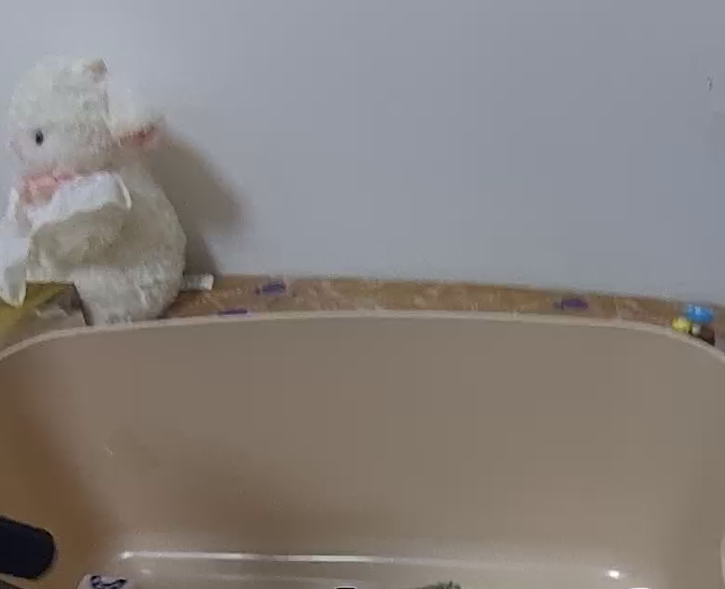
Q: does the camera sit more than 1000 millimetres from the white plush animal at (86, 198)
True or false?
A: false
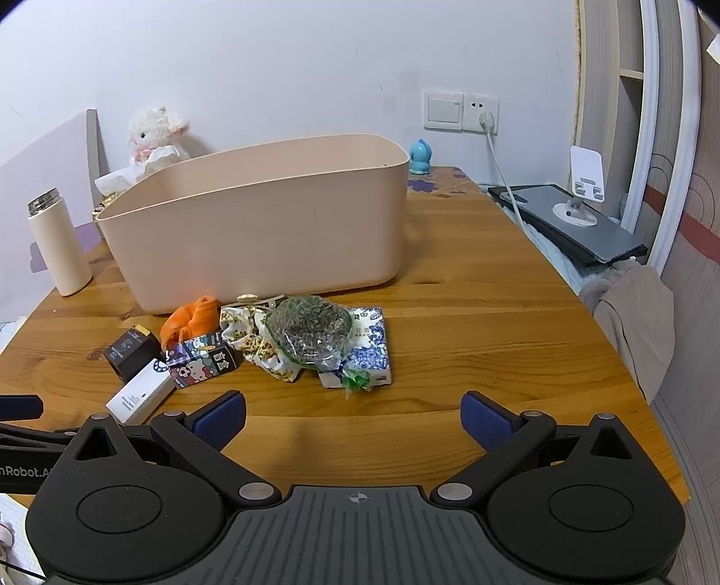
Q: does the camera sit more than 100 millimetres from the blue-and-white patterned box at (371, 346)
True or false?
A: true
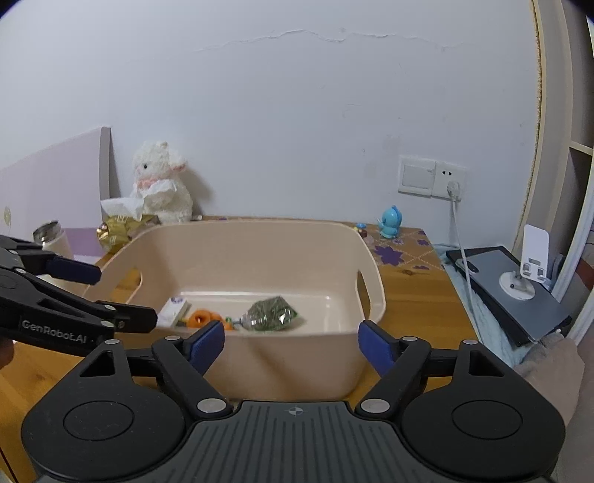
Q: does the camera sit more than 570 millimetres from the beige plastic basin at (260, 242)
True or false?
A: false
